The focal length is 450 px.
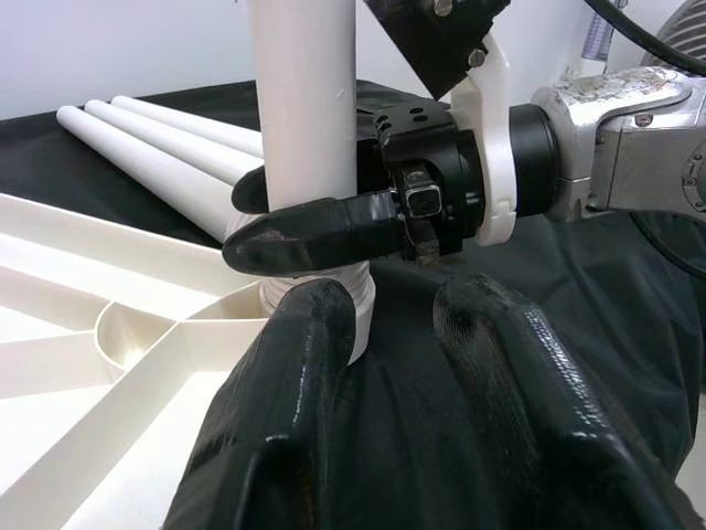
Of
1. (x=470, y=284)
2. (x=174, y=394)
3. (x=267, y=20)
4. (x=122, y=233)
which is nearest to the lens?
(x=470, y=284)

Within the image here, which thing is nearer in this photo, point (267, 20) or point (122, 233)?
point (267, 20)

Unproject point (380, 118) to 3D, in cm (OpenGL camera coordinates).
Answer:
(0.8, 6.1, -19.1)

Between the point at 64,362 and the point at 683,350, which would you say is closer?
the point at 64,362

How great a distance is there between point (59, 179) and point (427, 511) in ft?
1.26

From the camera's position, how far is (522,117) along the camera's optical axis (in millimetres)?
177

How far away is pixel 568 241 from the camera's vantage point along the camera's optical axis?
31.5 centimetres

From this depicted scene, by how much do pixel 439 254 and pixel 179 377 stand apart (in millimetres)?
120

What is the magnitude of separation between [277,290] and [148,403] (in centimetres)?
6.6

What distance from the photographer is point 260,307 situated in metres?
0.21

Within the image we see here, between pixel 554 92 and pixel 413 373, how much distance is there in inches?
5.14

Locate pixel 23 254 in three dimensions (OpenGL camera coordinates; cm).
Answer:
(-19.4, 0.4, -25.4)

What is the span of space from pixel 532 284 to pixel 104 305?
0.762ft

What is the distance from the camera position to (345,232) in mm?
158

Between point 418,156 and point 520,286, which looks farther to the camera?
point 520,286

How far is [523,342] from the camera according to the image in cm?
6.7

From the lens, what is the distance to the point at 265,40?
145 millimetres

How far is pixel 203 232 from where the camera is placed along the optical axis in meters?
0.30

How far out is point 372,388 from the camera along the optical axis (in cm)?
19.4

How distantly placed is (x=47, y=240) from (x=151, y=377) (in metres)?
0.15

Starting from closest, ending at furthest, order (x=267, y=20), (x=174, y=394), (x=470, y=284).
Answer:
1. (x=470, y=284)
2. (x=267, y=20)
3. (x=174, y=394)

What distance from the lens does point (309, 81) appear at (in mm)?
148

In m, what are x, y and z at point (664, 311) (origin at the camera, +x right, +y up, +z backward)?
(0.179, -0.030, -0.262)
